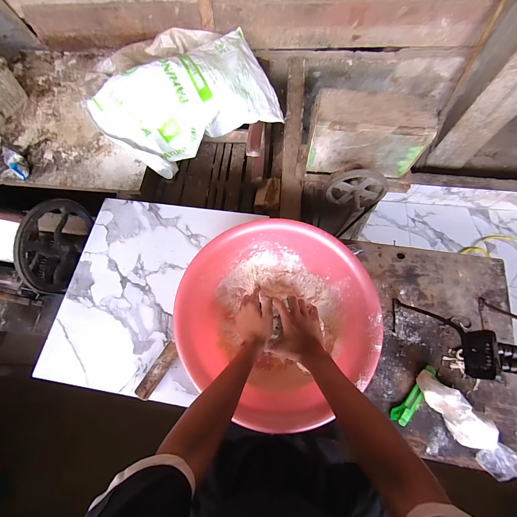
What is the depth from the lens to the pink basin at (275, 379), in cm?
59.6
